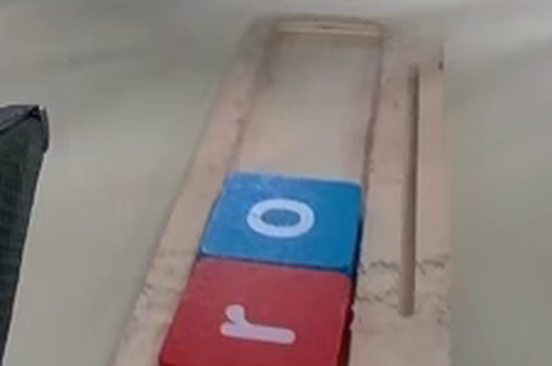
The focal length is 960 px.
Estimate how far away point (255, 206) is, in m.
0.208
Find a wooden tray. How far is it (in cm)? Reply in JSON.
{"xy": [328, 98], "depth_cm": 26.9}
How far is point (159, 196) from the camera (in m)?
0.234
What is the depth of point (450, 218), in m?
0.230
